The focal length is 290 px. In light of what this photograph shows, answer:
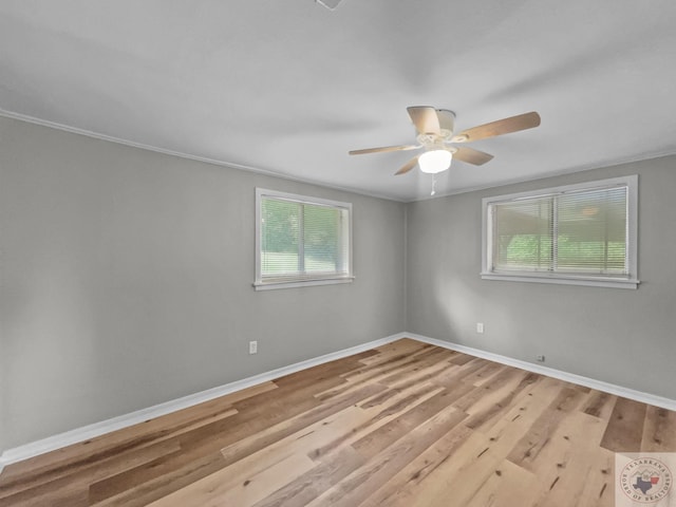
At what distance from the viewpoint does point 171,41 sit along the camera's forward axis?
1.25 m

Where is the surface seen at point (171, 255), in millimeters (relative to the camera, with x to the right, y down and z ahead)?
(-1472, 14, 2543)

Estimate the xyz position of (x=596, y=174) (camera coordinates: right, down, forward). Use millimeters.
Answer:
(2665, -812, 2967)

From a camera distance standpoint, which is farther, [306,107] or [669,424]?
[669,424]

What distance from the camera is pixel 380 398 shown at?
273 cm

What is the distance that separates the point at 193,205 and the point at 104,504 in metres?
2.13

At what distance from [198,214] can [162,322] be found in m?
1.00

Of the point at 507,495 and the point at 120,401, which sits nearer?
the point at 507,495

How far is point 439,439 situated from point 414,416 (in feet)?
1.06

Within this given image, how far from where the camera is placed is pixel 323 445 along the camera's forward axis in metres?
2.07

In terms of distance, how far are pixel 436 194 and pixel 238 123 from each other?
10.1 ft

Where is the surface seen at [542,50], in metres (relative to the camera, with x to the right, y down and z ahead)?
(0.90, -0.90, 1.27)

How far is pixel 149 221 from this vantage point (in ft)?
7.97

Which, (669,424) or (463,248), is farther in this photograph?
(463,248)

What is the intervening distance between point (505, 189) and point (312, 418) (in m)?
3.41

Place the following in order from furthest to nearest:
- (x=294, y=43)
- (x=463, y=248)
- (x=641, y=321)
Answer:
(x=463, y=248) > (x=641, y=321) > (x=294, y=43)

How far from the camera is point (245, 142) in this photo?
2.34 m

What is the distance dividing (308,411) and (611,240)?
3.41 meters

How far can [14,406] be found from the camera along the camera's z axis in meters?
1.91

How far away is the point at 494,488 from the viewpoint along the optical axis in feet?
5.56

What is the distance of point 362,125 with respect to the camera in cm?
203

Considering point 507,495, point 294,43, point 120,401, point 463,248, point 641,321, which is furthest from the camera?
point 463,248

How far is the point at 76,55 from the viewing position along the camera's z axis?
1.33 metres
